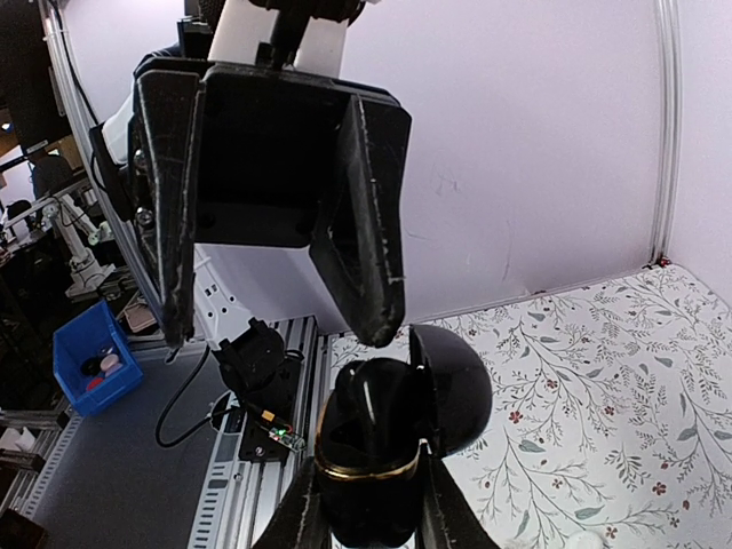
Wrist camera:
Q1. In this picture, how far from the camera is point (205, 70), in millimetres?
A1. It's about 113 mm away.

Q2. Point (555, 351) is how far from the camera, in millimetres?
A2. Around 525 mm.

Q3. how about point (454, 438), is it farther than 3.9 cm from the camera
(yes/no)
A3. yes

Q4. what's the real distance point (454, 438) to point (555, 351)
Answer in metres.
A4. Estimated: 0.533 m.

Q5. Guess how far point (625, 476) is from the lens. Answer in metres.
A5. 0.330 m or so.

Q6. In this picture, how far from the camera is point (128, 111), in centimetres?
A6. Estimated at 29.6 cm.

